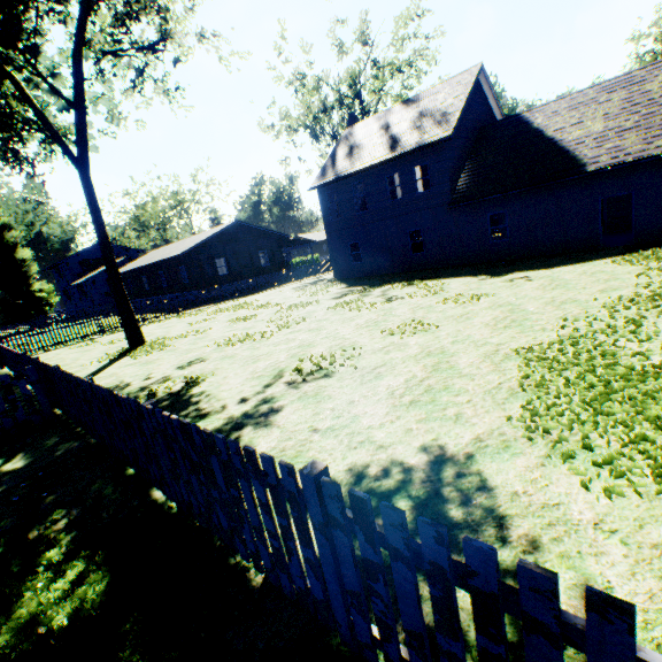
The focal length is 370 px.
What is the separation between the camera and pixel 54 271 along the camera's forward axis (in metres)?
60.1

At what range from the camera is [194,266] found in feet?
108

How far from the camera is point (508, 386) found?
538 cm

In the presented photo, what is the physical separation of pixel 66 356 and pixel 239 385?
1404 centimetres

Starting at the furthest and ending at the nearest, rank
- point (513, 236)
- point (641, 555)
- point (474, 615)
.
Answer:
1. point (513, 236)
2. point (641, 555)
3. point (474, 615)

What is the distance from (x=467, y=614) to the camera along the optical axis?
2370 mm

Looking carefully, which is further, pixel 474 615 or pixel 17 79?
pixel 17 79

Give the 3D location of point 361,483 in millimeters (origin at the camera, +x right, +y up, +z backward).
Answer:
(323, -1624, -3891)

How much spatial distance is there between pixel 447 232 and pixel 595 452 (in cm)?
1977

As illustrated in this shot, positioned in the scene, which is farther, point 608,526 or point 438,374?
point 438,374

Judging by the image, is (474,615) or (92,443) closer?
(474,615)

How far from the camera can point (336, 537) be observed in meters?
1.99

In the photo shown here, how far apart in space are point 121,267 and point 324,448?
54404 mm

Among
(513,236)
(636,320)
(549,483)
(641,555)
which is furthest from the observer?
(513,236)

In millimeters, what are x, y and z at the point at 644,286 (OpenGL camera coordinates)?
(7640, 1076, -8975)

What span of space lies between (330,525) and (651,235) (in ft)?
65.4

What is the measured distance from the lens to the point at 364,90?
116ft

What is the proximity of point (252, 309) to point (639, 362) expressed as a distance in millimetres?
17864

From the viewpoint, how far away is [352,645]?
2.23 meters

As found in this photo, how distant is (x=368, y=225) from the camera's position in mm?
25268

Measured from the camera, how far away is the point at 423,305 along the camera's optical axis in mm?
12421

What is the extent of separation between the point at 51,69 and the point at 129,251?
4807 cm

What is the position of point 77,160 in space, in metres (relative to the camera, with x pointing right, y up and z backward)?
(-9.51, 6.39, -13.92)
